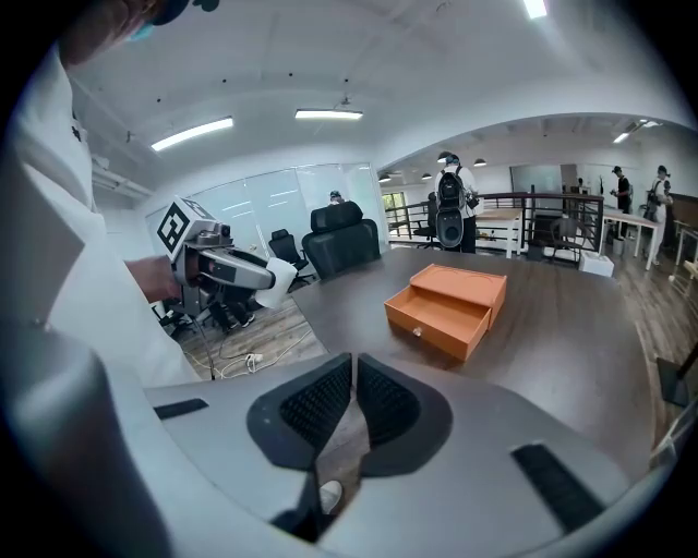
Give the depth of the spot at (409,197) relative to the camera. Around 4.71 meters.
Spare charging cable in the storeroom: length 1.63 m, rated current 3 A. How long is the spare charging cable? 1.63 m
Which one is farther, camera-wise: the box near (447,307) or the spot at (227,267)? The box near (447,307).
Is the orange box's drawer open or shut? Pulled open
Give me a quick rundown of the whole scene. A fisheye view of a bright office-like room, with gripper jaws in the foreground and an orange drawer box on a dark table. A person in white on the left has a second gripper holding a white object. Office chairs, a railing and several other people are in the background.
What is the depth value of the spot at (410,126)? Around 2.73 meters.
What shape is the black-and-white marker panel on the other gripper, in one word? Square
